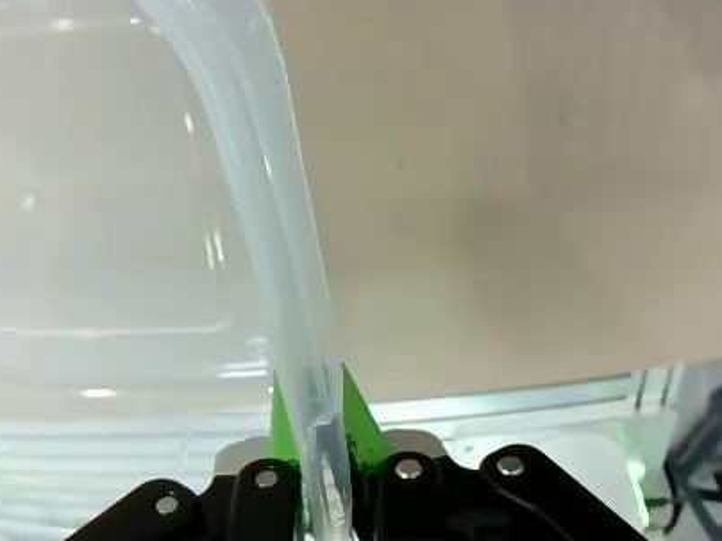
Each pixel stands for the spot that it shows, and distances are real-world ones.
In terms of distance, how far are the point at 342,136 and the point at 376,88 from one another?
30 millimetres

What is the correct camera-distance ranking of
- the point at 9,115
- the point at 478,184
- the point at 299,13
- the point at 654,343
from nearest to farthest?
the point at 9,115, the point at 299,13, the point at 478,184, the point at 654,343

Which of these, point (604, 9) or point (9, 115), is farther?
point (604, 9)

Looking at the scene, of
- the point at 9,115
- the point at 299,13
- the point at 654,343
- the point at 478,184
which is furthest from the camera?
the point at 654,343

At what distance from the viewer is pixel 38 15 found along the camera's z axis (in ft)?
0.74

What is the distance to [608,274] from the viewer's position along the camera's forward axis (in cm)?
36.5

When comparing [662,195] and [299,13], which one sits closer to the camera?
[299,13]

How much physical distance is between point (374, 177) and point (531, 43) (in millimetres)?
105

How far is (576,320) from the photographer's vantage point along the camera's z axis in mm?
382

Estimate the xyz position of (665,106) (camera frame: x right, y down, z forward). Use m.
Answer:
(0.163, -0.085, 0.311)

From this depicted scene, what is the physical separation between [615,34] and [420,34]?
99 mm

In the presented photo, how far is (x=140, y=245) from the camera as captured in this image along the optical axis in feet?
0.92

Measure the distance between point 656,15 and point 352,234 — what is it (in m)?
0.20

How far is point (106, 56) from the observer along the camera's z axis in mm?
243

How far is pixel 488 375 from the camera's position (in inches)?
15.85

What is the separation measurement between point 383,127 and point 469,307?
12.1 centimetres

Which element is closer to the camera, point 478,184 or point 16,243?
point 16,243

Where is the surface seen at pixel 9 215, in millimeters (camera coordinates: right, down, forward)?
(-159, -25, 264)

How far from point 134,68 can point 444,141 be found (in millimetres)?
154

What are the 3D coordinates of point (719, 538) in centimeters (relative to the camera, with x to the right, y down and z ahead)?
(97.6, 71.7, 146.3)

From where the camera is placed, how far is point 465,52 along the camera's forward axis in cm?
29.6

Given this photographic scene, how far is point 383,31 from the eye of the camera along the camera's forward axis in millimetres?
290

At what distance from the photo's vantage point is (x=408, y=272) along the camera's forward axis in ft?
1.18
